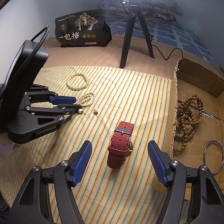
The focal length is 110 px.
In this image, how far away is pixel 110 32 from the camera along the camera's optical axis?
1.036 feet

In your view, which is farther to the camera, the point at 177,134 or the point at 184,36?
the point at 184,36

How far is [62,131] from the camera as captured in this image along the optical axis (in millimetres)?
176

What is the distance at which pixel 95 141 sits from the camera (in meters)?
0.165

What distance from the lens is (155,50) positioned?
0.985 ft

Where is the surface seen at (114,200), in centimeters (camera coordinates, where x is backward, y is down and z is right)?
(-11.6, 13.1, 0.2)

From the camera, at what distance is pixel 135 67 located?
258 millimetres

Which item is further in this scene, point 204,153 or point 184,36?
point 184,36

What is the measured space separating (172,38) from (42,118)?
26.35 inches

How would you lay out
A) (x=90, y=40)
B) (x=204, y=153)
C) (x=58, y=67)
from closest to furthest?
(x=204, y=153) < (x=58, y=67) < (x=90, y=40)

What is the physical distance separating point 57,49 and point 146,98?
0.436 meters

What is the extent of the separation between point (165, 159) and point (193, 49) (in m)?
0.619

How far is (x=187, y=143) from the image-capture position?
14.1 cm

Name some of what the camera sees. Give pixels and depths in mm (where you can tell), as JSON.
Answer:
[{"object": "black tripod", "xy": [129, 32], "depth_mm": 201}, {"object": "dark snack bag", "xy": [82, 29], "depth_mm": 285}, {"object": "metal bangle", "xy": [214, 157]}, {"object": "red-strapped watch", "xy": [121, 144], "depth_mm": 108}]

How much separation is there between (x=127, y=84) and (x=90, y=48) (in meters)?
0.235

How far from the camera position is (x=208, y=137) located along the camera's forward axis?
13.9 cm

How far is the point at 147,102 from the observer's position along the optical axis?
7.62 inches

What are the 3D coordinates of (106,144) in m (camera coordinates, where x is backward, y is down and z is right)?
(-0.161, 0.051, -0.009)
